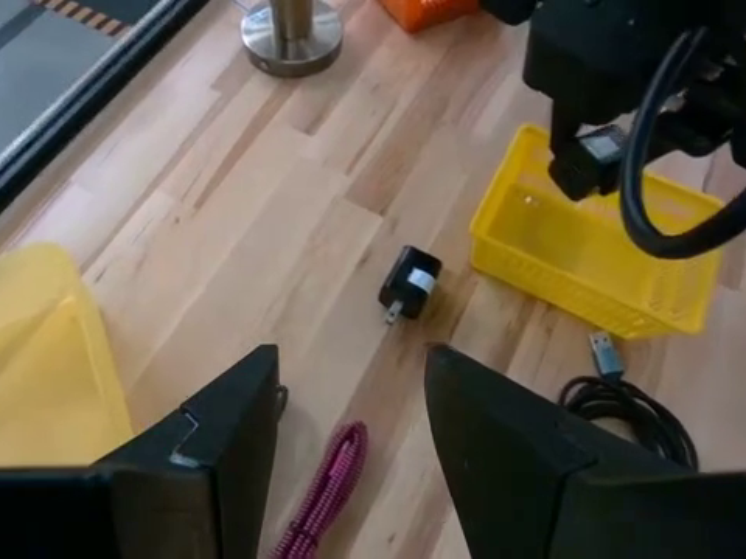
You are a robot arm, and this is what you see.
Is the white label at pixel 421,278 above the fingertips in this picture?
Yes.
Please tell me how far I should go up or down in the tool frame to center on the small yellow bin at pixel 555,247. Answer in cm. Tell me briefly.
It's 5.5 cm down.
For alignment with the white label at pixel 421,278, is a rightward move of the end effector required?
Yes
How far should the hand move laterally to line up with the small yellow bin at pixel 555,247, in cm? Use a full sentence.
With respect to the gripper tips, the lateral displacement of the small yellow bin at pixel 555,247 is 18.2 cm right.
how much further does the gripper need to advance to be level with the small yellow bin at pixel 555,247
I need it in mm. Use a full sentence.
Measured along the approach axis, the fingertips are short of the small yellow bin at pixel 555,247 by 295 mm.
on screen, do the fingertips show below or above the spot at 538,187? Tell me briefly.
The fingertips appear below the spot at 538,187 in the photo.
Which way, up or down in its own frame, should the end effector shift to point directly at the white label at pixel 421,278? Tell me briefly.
Move down.
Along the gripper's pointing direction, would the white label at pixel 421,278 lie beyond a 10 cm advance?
Yes
